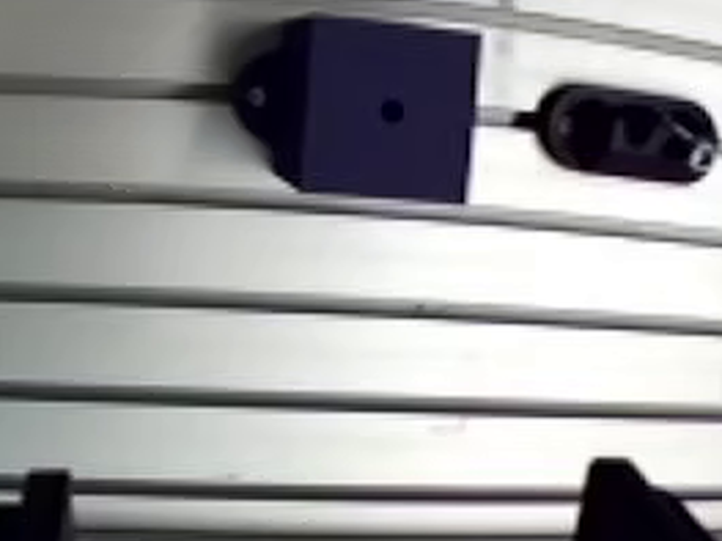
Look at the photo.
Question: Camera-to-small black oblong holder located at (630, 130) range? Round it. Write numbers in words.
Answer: Fifty-two centimetres

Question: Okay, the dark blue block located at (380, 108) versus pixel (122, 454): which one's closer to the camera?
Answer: The dark blue block located at (380, 108)

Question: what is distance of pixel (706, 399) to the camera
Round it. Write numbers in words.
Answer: Fifty-nine centimetres

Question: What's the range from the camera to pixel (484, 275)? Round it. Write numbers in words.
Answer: Fifty-four centimetres

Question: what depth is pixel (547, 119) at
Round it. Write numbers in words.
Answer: Fifty-three centimetres

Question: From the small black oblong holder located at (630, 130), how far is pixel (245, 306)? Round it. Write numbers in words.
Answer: Twenty-one centimetres

